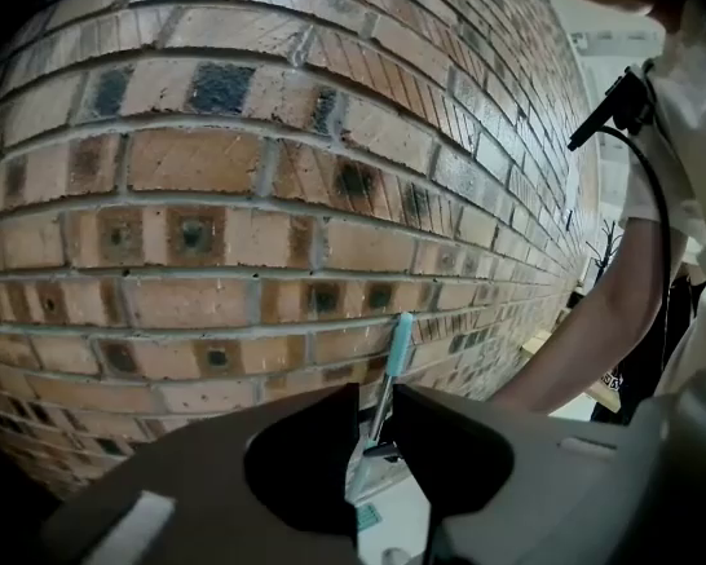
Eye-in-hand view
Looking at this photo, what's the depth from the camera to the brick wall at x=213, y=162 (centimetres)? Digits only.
12.3

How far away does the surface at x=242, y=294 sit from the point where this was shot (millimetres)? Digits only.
168

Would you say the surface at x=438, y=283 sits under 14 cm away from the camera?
nope

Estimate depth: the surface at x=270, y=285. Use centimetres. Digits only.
17.7

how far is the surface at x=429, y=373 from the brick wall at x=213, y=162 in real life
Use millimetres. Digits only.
469

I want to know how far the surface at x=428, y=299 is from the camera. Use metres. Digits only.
0.282

